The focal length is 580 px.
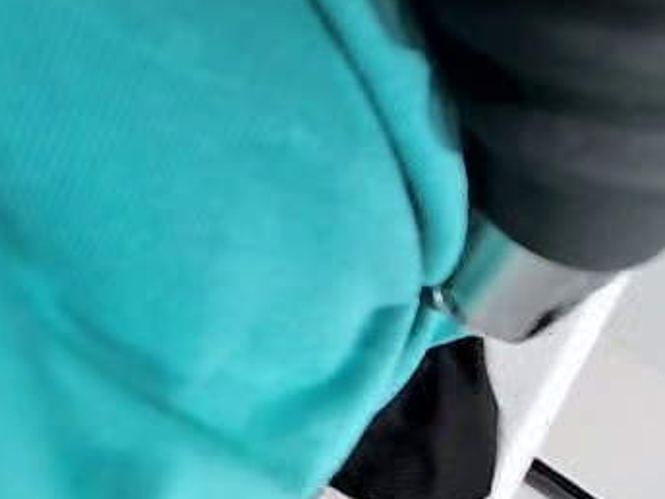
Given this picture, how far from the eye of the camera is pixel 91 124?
0.209 ft

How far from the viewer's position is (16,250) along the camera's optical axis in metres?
0.067

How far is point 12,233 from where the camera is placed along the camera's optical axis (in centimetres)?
6.6

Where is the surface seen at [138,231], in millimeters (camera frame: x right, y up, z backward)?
(-24, 2, -69)

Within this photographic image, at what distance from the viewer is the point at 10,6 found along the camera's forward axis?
0.187ft

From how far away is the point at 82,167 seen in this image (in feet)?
0.212

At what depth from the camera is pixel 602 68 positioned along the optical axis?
7.8 cm

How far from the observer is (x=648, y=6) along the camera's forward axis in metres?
0.071

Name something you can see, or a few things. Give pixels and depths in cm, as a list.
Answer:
- teal cloth (37,198): 6.4 cm

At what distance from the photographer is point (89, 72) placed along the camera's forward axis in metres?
0.062

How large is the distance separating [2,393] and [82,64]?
0.132 ft

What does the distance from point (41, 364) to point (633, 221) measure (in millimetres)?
92

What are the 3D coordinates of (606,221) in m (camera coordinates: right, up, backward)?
(0.045, 0.005, -0.100)
